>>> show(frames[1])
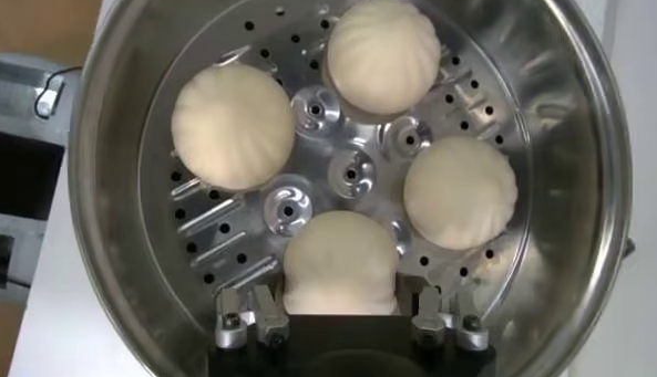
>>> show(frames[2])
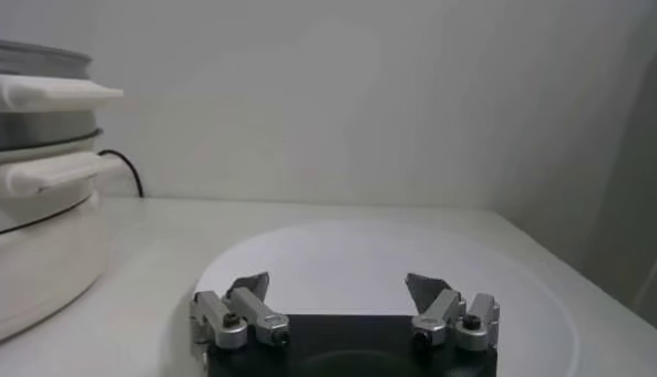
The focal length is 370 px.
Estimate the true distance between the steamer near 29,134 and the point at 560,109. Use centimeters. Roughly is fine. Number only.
71
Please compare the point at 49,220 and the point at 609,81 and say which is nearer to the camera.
point at 49,220
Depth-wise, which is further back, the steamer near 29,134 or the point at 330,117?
point at 330,117
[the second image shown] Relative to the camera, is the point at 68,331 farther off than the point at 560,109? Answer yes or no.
No
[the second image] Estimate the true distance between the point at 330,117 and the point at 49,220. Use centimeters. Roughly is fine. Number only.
43
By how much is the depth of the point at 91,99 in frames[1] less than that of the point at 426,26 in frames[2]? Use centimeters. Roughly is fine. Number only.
42
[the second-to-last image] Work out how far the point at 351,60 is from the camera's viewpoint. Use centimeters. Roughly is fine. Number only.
23
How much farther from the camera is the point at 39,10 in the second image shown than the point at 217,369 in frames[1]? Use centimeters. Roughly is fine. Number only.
46
